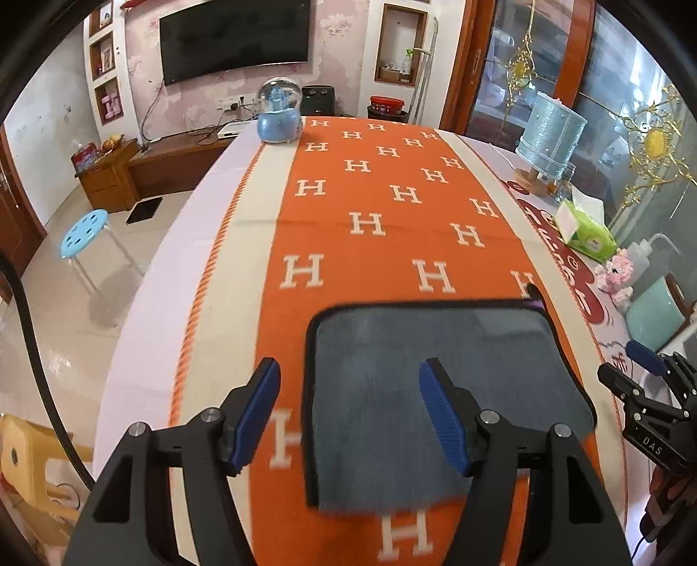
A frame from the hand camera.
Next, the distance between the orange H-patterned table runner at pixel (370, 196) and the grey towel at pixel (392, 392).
295 mm

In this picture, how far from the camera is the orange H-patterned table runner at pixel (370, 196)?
390 mm

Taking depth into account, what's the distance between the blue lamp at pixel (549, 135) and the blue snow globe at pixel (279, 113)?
590 mm

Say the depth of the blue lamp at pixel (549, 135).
381 mm

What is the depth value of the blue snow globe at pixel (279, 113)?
454 mm

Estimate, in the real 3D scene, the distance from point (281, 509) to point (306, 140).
621 mm

